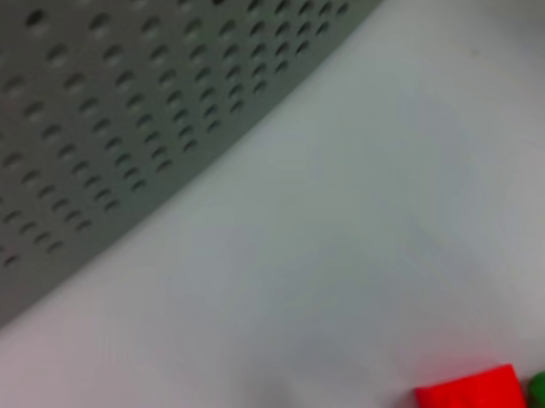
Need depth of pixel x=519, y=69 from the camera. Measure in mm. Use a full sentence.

The z-distance from the camera to pixel x=519, y=69 is 236 mm.

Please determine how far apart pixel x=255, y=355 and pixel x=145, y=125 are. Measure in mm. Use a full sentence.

A straight line from pixel x=255, y=355 to pixel x=145, y=125 would be 92 mm long.

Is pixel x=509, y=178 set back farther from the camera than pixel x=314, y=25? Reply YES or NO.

YES.

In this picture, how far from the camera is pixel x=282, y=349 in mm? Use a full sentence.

The estimated depth of pixel x=282, y=349 from the camera is 201 mm.

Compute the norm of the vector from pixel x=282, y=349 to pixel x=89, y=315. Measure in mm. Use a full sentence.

A string stretched from pixel x=282, y=349 to pixel x=89, y=315 would measure 69 mm.

